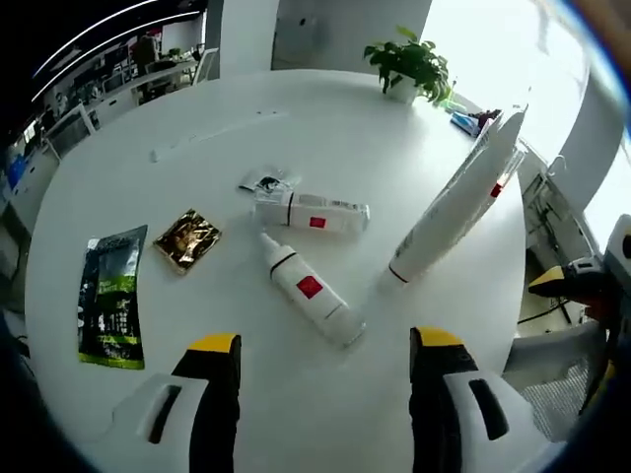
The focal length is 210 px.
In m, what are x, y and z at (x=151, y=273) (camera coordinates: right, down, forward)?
(-0.170, 0.038, 0.158)

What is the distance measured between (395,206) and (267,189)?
0.551 ft

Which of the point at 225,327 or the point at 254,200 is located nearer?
the point at 225,327

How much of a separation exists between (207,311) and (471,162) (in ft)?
0.703

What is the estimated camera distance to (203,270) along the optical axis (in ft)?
0.570

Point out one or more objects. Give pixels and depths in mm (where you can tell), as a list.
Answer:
- gold packet [187,236]: 188 mm
- round white table [148,118]
- green packet [111,307]
- tall white tube [449,212]: 102 mm
- small sachet [261,180]: 252 mm
- red collar [496,191]

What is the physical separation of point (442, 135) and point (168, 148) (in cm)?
73.3

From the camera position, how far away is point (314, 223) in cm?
21.1

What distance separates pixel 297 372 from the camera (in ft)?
0.449

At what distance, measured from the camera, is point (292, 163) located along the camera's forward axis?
28.8 cm

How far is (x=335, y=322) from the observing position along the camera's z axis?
0.473ft

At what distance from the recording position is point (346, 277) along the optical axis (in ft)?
0.637

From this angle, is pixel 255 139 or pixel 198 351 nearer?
pixel 198 351

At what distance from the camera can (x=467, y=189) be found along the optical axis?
86 millimetres

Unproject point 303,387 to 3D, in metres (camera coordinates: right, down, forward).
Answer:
(-0.013, 0.117, 0.130)

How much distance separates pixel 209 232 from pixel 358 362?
189 mm

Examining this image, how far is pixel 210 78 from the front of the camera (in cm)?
174.5

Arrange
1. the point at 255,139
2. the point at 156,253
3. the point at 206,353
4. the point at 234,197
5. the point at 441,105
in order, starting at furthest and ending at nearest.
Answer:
the point at 441,105
the point at 255,139
the point at 234,197
the point at 156,253
the point at 206,353
